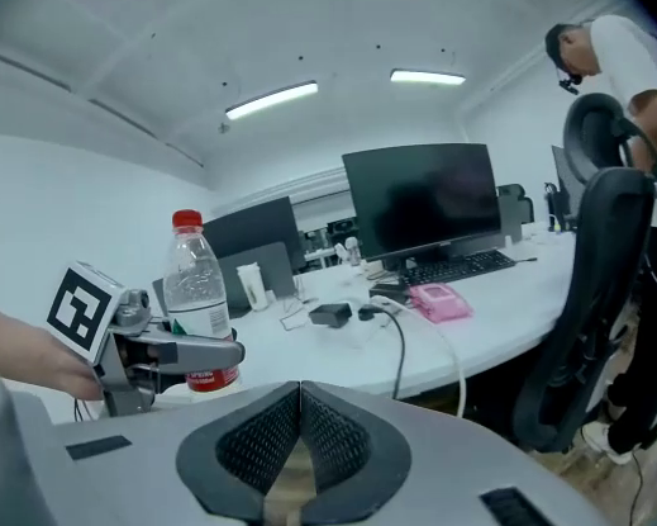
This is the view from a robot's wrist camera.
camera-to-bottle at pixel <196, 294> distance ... 0.15 m
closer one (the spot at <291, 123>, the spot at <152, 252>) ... The spot at <152, 252>
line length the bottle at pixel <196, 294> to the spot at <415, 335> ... 0.37 m
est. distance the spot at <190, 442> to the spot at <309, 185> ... 3.57 m
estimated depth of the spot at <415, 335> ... 0.34 m
